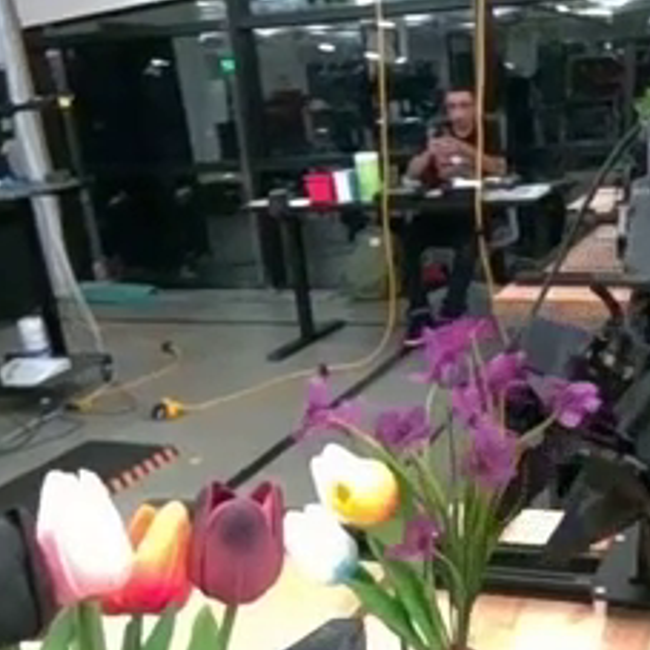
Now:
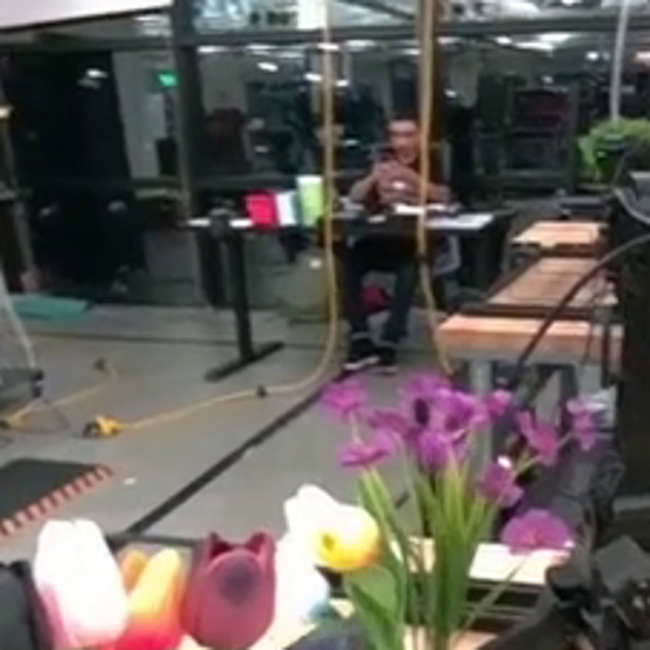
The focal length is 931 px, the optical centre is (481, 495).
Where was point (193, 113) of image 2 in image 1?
[251, 95]
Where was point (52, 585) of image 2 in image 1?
[53, 533]
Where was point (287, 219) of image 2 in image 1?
[345, 196]
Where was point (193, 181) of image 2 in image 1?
[253, 164]
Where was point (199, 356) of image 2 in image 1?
[262, 337]
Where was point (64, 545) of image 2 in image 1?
[67, 494]
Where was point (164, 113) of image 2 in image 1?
[225, 97]
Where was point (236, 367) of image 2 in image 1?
[298, 347]
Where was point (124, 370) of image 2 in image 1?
[190, 353]
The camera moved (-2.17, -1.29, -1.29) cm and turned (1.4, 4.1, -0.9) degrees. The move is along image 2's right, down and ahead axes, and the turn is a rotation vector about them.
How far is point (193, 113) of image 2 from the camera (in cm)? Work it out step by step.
Same point in image 1: (251, 95)
Lens distortion: small
With the camera's turn undone = (251, 95) rotated by (-1.4, -4.1, 0.9) degrees = (188, 110)
Disparity in x = 188 − 193 = -5 px, too small to triangulate
Estimated depth ≈ 486.8 cm
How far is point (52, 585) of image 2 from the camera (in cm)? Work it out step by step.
Same point in image 1: (53, 533)
Lens distortion: small
With the camera's turn undone = (53, 533) rotated by (-1.4, -4.1, 0.9) degrees = (-32, 550)
Disparity in x = -32 − 52 = -84 px
Pixels from centre = -32 − 481 = -513 px
Depth = (focal length × move right − pixels from centre × move ahead) ÷ disparity = (931 × (-2.17) − (-513) × (-1.29)) ÷ (-84) = (-2020.27 − 661.77) ÷ (-84) = -2682.04 ÷ (-84) = 31.9 cm
